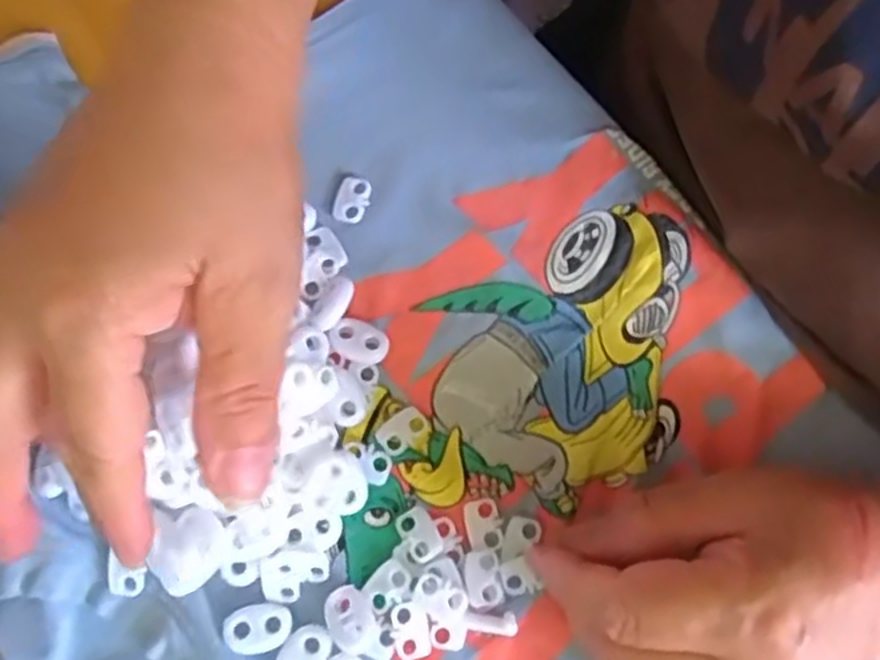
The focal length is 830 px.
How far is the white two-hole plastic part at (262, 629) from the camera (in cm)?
27.9
